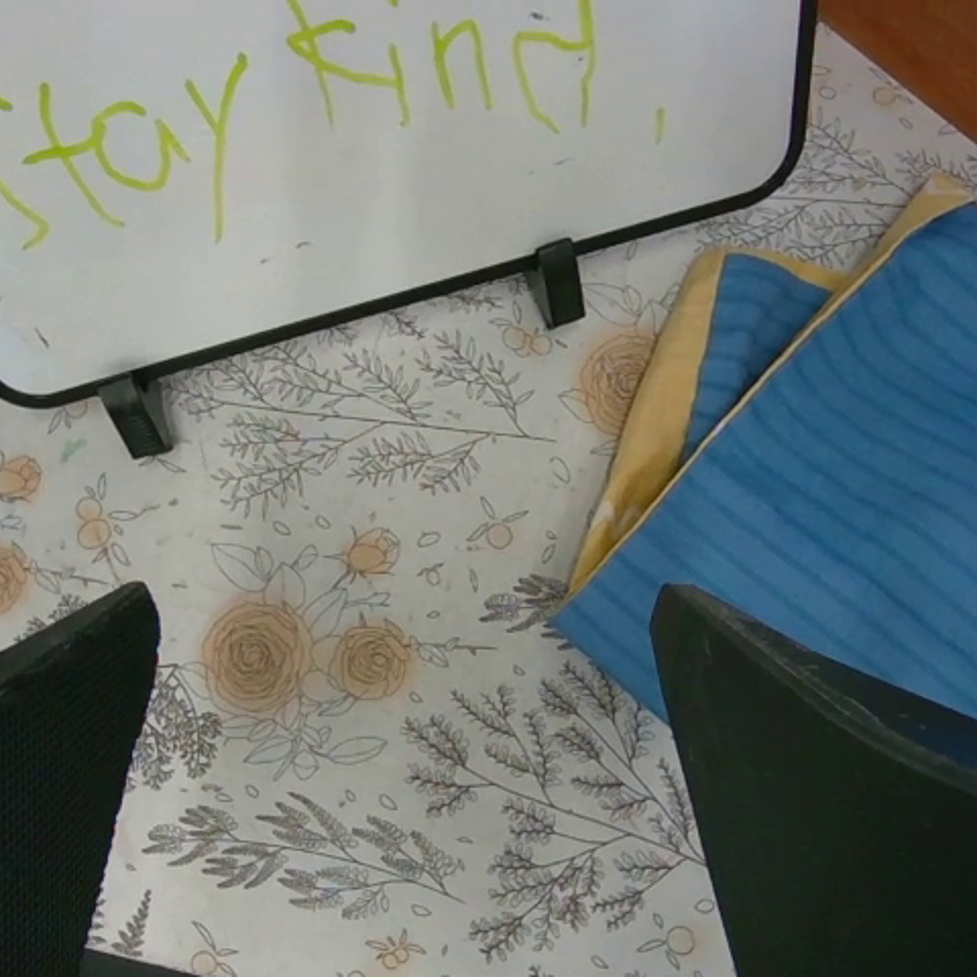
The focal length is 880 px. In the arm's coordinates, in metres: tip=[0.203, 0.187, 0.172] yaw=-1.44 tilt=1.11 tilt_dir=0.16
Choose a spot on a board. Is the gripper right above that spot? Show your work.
Board: at (180, 178)
Going straight down, the gripper lands at: (443, 659)
Offset right in the picture ≈ -0.077 m
Offset up in the picture ≈ 0.142 m
Picture right, in the arm's axes = (cos(yaw), sin(yaw)) = (cos(-1.44), sin(-1.44)) = (0.130, -0.991)
Picture up, in the arm's axes = (-sin(yaw), cos(yaw)) = (0.991, 0.130)
Move = offset right * picture right + offset up * picture up = -0.077 * (0.130, -0.991) + 0.142 * (0.991, 0.130) = (0.131, 0.095) m
New position = tip + move = (0.203, 0.187) + (0.131, 0.095) = (0.334, 0.282) m
Length of the move = sqrt(0.131^2 + 0.095^2) = 0.162 m
Lined up (within 0.02 m)? 0.162 >= 0.02, so no
